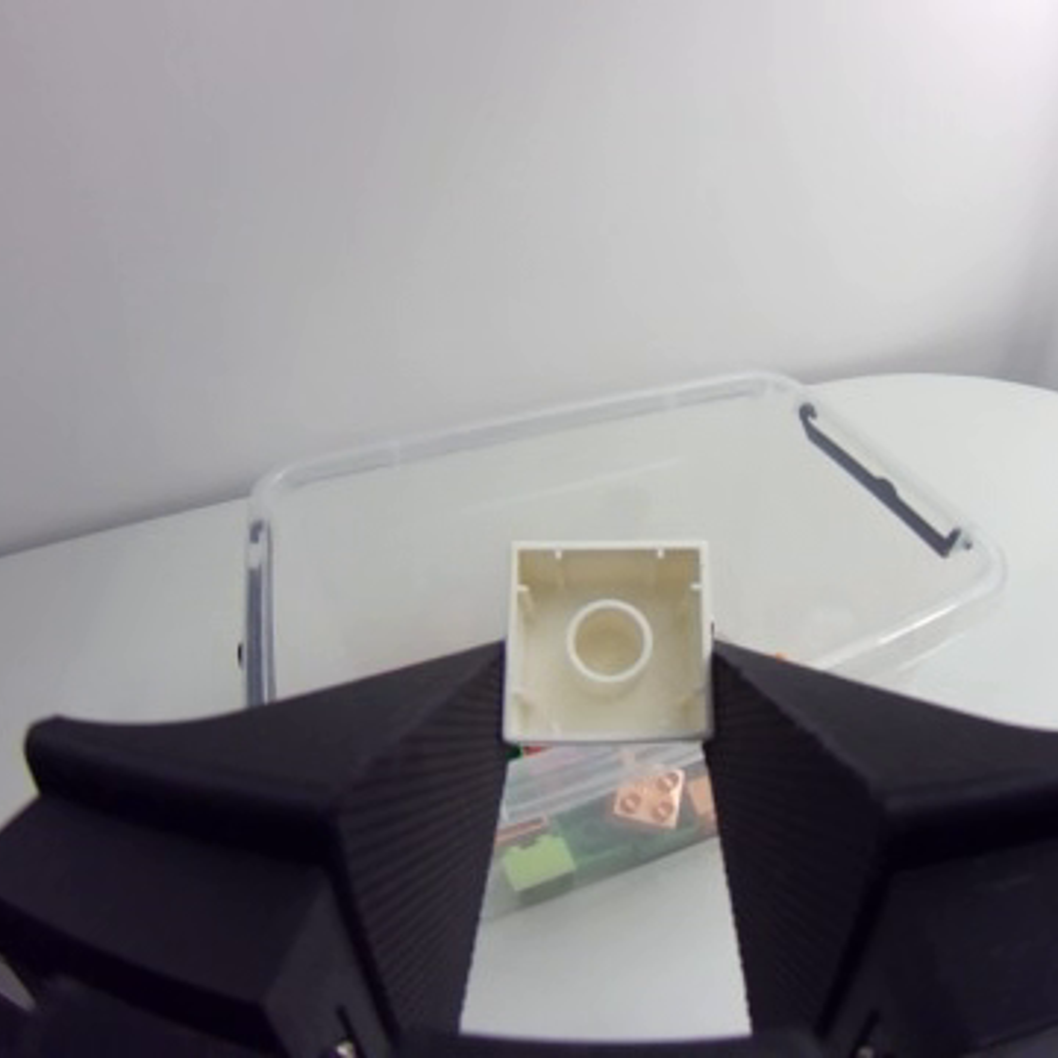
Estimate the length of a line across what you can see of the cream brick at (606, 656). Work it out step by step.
True size ≈ 3.1 cm
Endpoints: (606, 545), (606, 742)
Size in the image = 742 - 545 = 197 px
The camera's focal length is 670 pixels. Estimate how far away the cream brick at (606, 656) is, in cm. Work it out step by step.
Depth = focal length * true size / size in the image = 670 * 3.1 / 197 = 10.5 cm
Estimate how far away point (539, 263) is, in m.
0.557
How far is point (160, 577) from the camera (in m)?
0.462
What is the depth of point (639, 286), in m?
0.606
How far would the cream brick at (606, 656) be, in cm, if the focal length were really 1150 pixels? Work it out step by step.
Depth = focal length * true size / size in the image = 1150 * 3.1 / 197 = 18.1 cm
